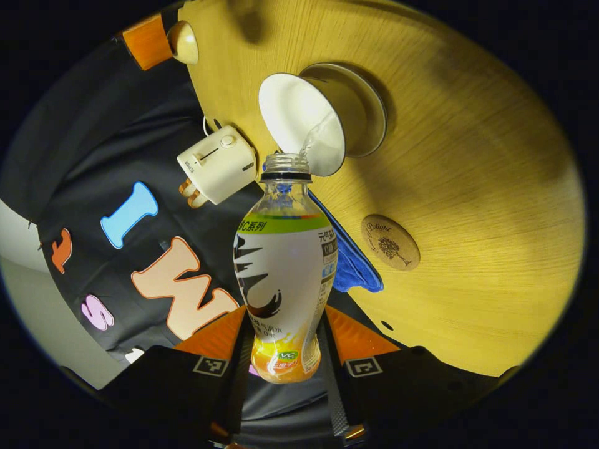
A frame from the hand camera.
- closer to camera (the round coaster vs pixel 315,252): pixel 315,252
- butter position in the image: can't see any butter
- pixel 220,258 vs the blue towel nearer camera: the blue towel
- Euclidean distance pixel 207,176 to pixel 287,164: 334 millimeters
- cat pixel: not in view
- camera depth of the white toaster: 373 millimeters
